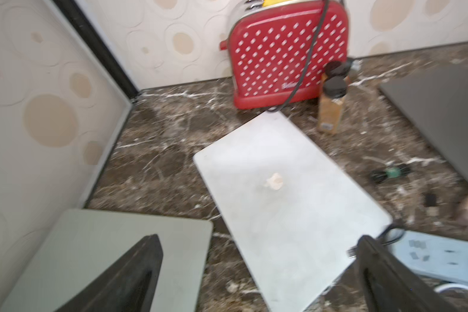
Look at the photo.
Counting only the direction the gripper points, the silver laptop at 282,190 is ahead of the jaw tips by 20.4 centimeters.
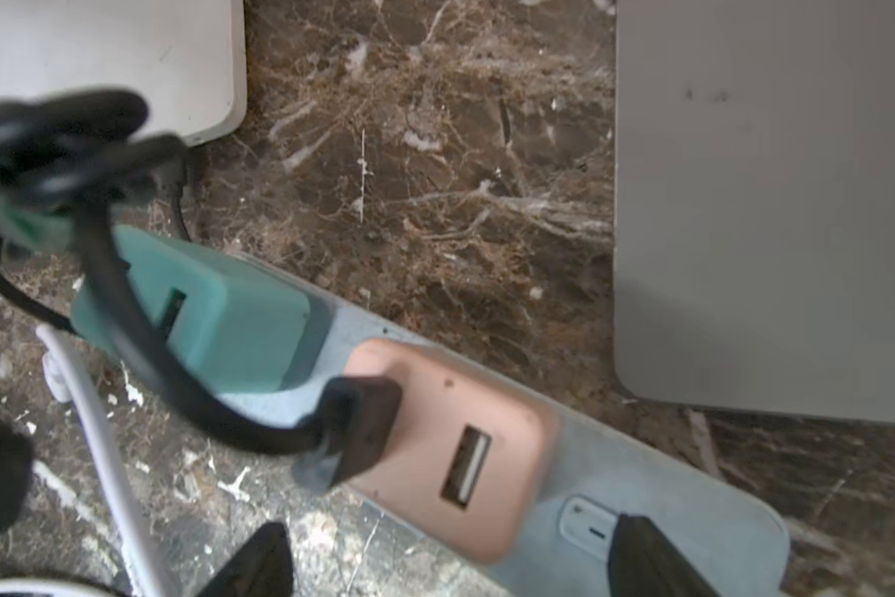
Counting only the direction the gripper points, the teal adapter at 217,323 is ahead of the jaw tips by 2.6 centimeters.
